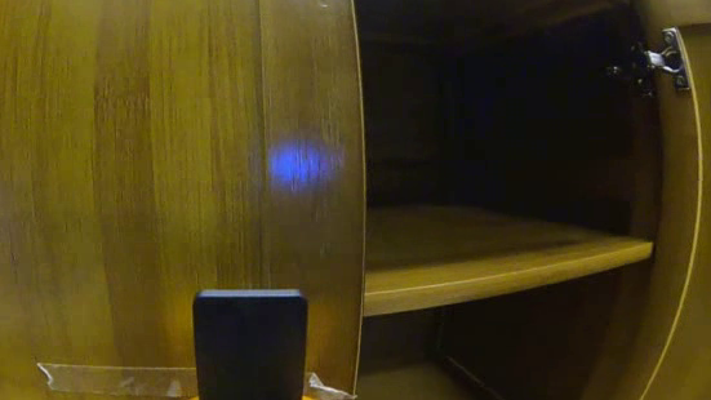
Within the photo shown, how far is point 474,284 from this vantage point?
19.3 centimetres

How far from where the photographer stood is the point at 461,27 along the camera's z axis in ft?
1.28

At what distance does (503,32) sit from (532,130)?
118mm

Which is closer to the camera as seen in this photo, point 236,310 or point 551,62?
point 236,310

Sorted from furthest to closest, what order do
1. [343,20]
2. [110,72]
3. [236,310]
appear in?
1. [343,20]
2. [110,72]
3. [236,310]

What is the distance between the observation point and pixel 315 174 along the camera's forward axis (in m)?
0.14

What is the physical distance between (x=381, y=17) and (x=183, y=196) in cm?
32.3

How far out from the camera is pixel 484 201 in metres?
0.48

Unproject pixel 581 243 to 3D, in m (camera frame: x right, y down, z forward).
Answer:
(0.166, 0.032, 0.267)

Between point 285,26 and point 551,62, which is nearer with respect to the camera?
point 285,26

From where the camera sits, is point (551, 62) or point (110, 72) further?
point (551, 62)

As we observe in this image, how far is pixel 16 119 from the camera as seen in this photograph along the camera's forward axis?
108mm

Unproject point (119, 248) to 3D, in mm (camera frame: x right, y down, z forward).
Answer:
(-80, 19, 123)

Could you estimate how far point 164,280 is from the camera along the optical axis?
0.13m

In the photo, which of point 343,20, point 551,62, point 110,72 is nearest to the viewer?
point 110,72

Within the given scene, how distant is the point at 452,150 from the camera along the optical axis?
0.54 meters

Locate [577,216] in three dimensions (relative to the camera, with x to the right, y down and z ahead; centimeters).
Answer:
(20.2, 1.3, 33.5)

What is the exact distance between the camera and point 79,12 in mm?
111

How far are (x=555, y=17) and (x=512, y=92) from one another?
12.1 centimetres

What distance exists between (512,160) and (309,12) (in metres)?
0.35

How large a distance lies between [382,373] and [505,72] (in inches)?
18.66

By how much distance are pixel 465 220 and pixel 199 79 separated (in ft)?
0.97

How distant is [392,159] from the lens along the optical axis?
0.52 meters
